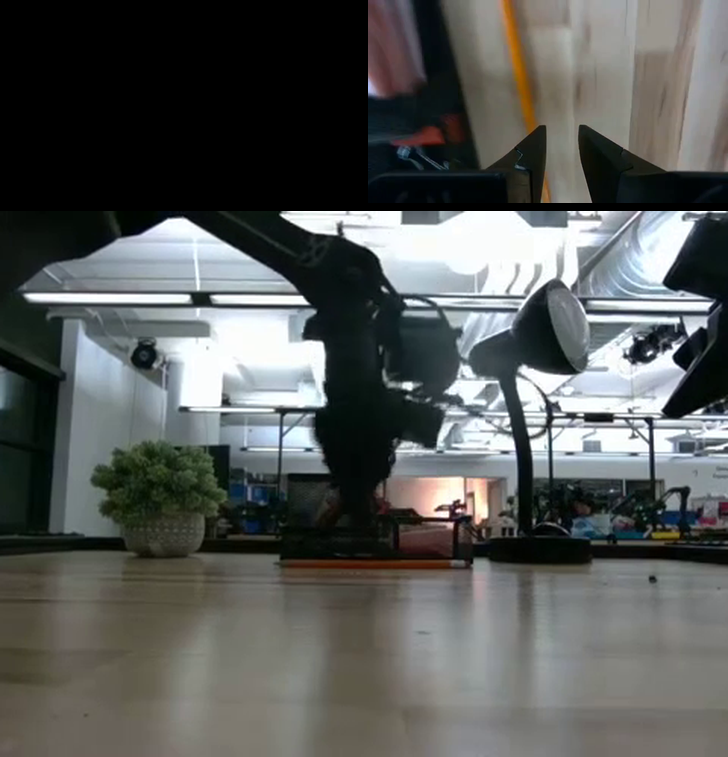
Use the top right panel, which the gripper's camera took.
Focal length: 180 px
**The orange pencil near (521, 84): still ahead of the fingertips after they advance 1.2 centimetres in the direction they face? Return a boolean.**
true

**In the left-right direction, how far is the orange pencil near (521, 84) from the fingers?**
left: 3.0 centimetres

